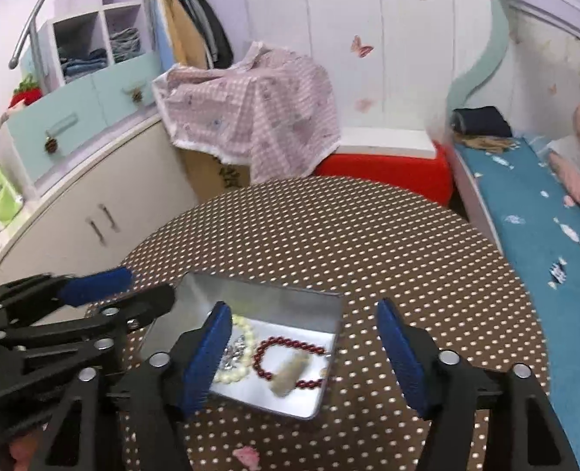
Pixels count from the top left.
Looking through the camera, point (516,253) is about 586 millimeters away.
Of the two, point (226,33) and point (522,214), the one nearest the camera is point (522,214).
Between point (460,307) and point (436,200), the nearer to the camera turns out to be point (460,307).
In this image, the depth of point (206,190) is roughly 1201 millimeters.
